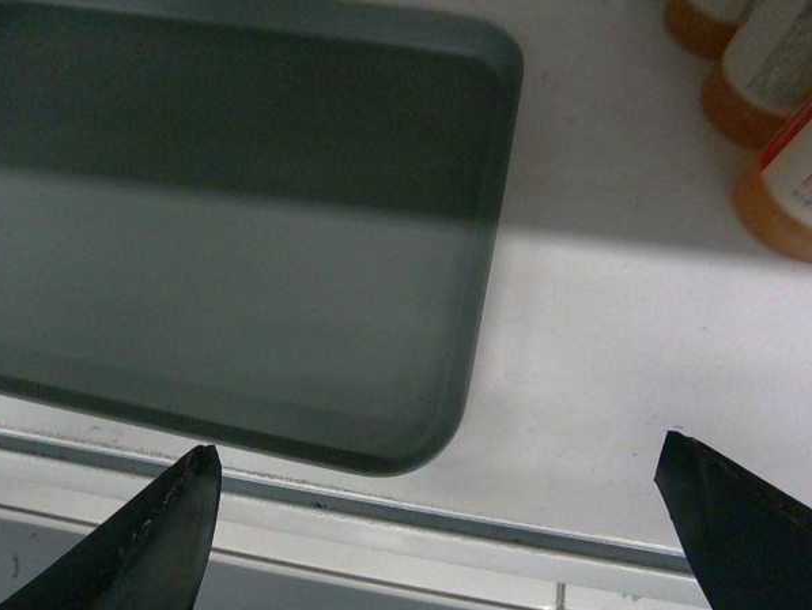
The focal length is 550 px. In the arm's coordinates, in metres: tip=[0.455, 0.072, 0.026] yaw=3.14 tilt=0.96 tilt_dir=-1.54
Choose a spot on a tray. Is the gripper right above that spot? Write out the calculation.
Tray: at (221, 211)
Where the gripper would land: (428, 526)
Gap right in the image ≈ -0.098 m
Gap up in the image ≈ 0.145 m
Image right, in the arm's axes = (cos(yaw), sin(yaw)) = (cos(3.14), sin(3.14)) = (-1.000, 0.002)
Image up, in the arm's axes = (-sin(yaw), cos(yaw)) = (-0.002, -1.000)
Move = gap right × image right + gap up × image up = -0.098 × (-1.000, 0.002) + 0.145 × (-0.002, -1.000) = (0.098, -0.145) m
Target = tip + move = (0.455, 0.072) + (0.098, -0.145) = (0.553, -0.073) m
Length of the move = √(0.098² + (-0.145)²) = 0.175 m
Lined up (within 0.02 m)? 0.175 ≥ 0.02, so no
